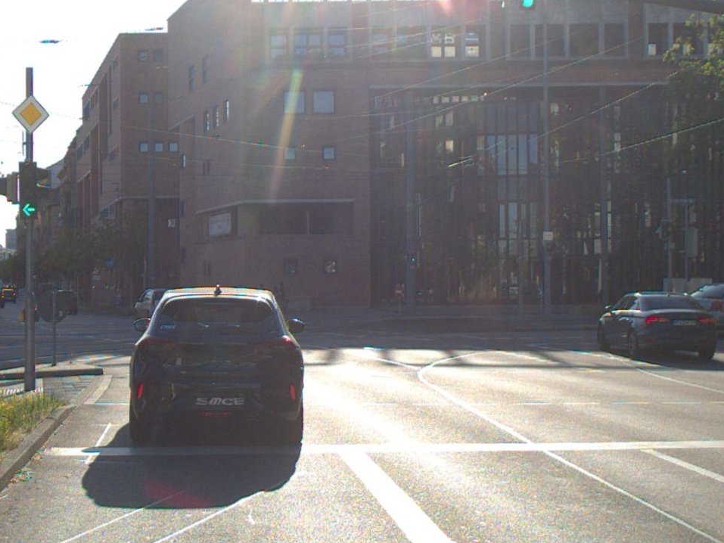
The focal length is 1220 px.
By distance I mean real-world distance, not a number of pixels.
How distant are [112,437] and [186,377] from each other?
1145mm

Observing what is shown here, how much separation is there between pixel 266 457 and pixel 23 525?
347 cm

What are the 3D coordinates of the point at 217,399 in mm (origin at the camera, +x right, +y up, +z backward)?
(-1329, -1126, -11163)

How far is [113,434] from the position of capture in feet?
39.9

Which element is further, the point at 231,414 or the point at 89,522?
the point at 231,414

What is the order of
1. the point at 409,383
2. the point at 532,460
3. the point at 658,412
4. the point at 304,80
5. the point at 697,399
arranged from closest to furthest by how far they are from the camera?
the point at 532,460 < the point at 658,412 < the point at 697,399 < the point at 409,383 < the point at 304,80

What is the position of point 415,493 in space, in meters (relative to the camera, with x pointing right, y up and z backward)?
(0.40, -1.58, -9.19)

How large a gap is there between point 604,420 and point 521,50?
68812 millimetres

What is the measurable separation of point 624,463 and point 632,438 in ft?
5.63

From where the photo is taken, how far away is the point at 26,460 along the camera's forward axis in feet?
32.5

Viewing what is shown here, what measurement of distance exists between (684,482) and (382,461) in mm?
2505

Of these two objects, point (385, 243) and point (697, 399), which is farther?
point (385, 243)

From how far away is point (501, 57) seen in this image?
253 ft

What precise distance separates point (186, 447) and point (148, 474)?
1725 mm

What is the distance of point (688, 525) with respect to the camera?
816 centimetres

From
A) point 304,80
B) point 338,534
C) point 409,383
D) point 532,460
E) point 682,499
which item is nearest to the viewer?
point 338,534

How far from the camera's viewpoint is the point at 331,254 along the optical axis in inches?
2949

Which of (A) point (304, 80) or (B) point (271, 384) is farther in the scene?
(A) point (304, 80)

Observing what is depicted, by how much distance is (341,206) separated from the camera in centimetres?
7708

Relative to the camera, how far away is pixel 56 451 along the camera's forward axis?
1085cm

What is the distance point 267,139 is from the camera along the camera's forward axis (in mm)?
74632

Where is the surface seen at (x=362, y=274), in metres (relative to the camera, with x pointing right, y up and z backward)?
(-0.02, -0.19, -75.04)

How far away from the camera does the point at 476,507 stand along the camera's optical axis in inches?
341
